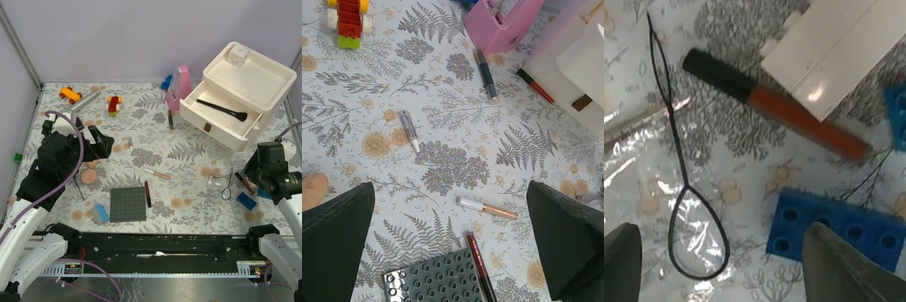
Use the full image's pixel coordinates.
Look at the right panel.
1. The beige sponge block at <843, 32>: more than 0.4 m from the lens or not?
No.
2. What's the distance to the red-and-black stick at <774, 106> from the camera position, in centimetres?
25.9 cm.
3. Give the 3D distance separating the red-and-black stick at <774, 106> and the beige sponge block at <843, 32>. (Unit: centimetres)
5.0 cm.
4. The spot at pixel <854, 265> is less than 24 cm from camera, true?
Yes.
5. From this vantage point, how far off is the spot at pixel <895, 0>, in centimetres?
22.6 cm.
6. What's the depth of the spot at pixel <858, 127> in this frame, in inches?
10.5 in.
